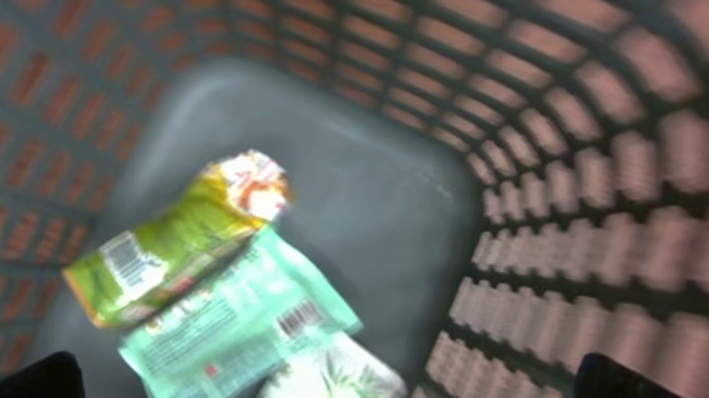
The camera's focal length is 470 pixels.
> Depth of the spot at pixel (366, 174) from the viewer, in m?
0.319
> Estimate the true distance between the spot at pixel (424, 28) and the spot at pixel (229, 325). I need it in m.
0.195
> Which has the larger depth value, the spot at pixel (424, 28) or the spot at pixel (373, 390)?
spot at pixel (373, 390)
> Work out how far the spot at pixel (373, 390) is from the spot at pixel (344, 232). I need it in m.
0.101
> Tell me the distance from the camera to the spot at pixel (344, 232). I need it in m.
0.312
